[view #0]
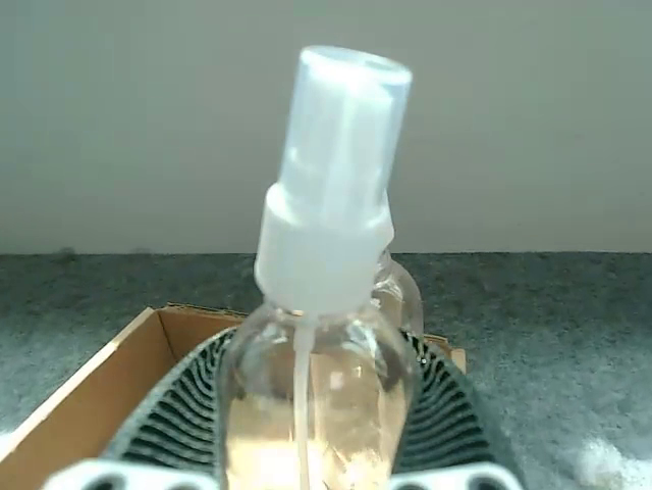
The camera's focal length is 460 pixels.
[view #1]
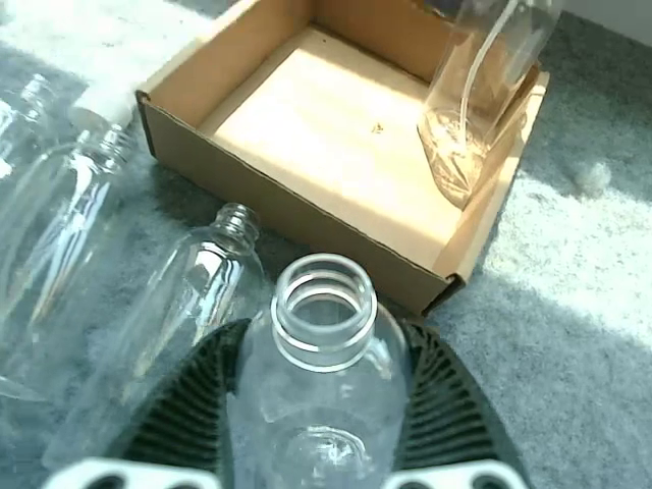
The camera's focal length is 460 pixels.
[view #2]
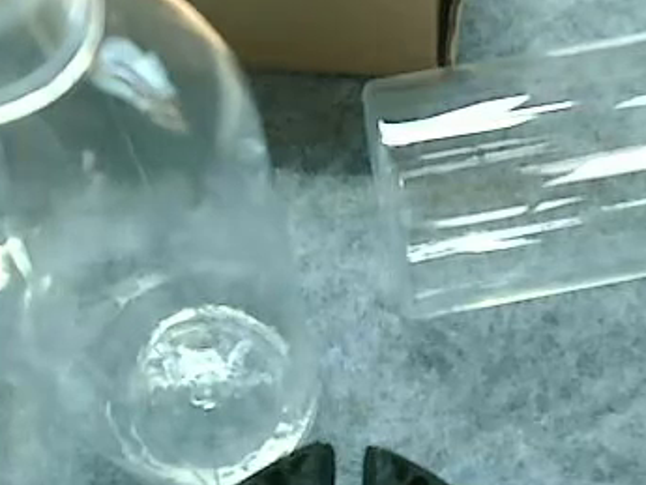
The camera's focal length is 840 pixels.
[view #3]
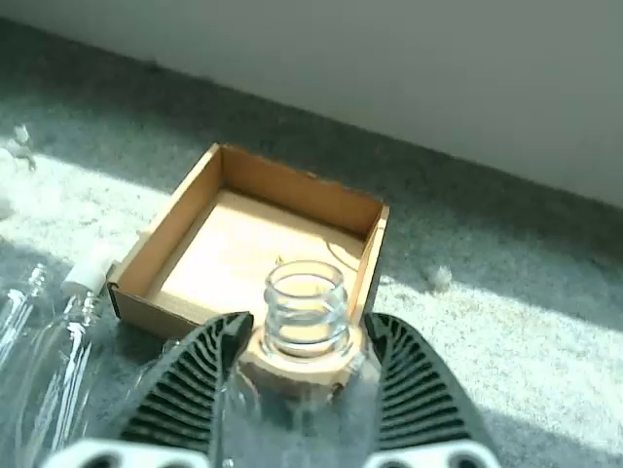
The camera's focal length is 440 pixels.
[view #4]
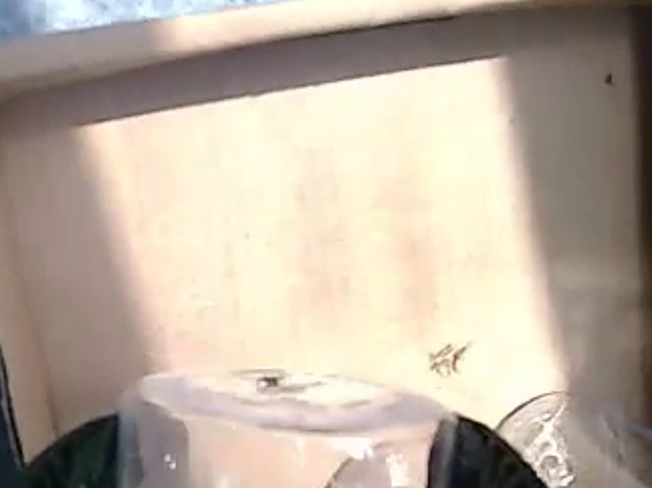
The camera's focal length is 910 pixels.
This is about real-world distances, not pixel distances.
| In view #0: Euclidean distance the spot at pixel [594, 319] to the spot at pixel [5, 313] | 0.37 meters |
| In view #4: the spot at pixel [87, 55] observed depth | 0.14 meters |
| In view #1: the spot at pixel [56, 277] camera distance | 0.19 meters |
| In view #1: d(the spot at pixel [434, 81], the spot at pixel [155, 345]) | 0.19 meters |
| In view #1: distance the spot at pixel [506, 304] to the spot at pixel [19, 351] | 0.21 meters |
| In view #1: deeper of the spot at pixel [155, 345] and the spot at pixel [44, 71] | the spot at pixel [44, 71] |
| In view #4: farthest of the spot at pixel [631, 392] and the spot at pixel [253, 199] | the spot at pixel [631, 392] |
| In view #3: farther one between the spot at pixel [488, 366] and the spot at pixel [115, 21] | the spot at pixel [115, 21] |
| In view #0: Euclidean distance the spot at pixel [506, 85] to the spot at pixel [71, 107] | 0.28 meters |
